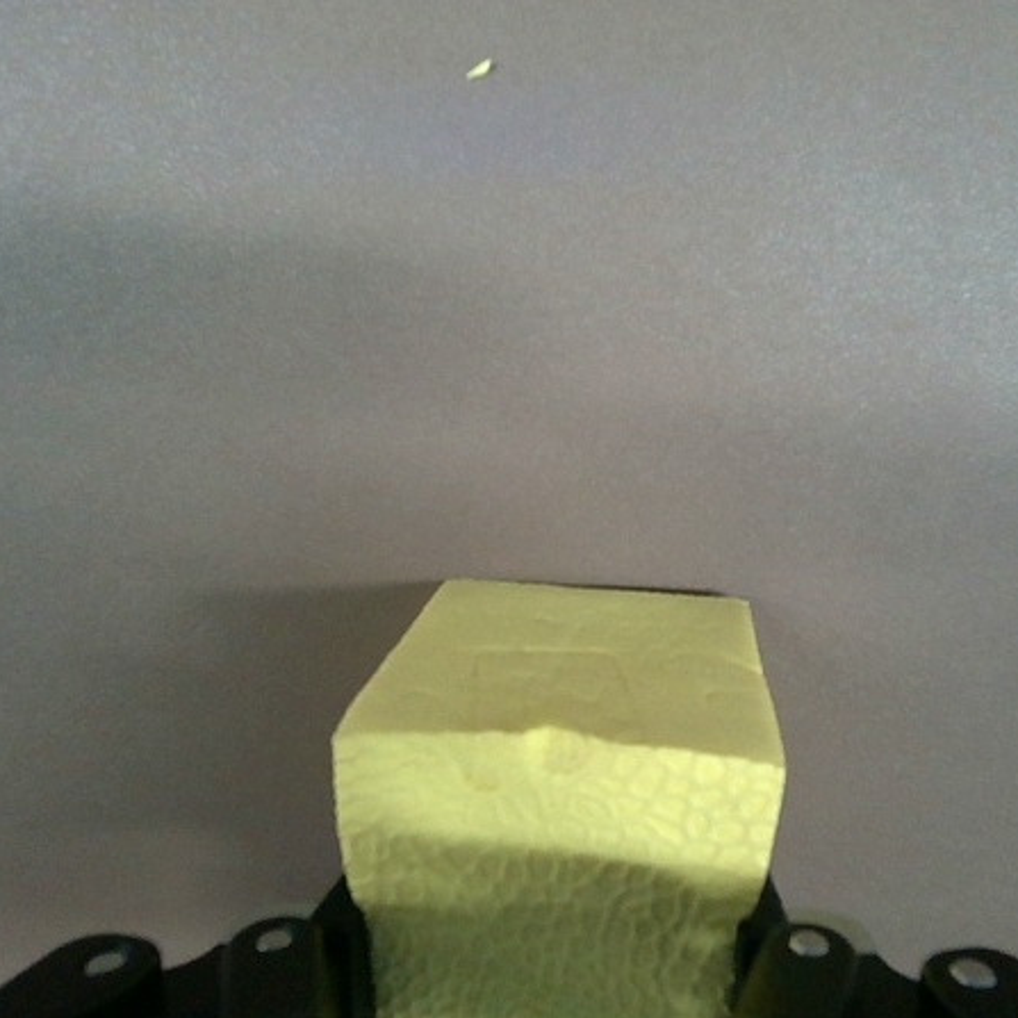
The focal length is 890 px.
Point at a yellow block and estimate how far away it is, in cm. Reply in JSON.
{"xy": [561, 752], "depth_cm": 11.6}
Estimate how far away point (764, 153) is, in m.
0.15
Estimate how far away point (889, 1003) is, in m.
0.11
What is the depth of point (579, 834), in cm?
11.9
